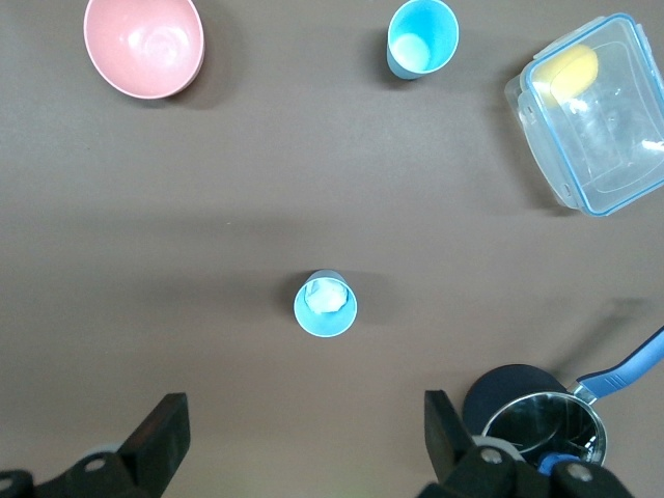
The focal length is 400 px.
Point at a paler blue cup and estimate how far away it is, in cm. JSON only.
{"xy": [422, 31], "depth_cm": 48.4}
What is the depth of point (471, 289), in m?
0.561
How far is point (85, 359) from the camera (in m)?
0.584
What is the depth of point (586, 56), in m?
0.450
